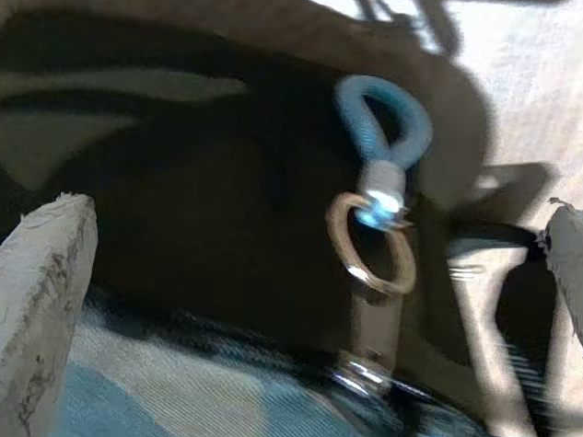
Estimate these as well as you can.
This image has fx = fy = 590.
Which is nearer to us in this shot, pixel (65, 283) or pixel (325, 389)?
The closer one is pixel (65, 283).
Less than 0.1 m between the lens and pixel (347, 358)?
no
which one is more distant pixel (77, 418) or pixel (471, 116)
Pixel (471, 116).
